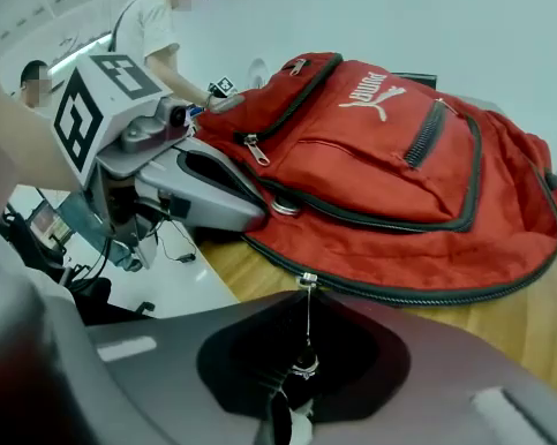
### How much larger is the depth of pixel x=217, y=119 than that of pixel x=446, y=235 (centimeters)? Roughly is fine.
13 cm

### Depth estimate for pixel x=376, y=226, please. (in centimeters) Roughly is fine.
11 cm

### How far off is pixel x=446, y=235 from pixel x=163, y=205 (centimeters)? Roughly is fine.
20 cm

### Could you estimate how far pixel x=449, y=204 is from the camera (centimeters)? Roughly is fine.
9 cm

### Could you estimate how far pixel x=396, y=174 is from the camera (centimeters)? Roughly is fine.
11 cm

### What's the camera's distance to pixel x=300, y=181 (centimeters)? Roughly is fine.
13 cm

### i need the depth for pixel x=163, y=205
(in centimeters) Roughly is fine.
12 cm

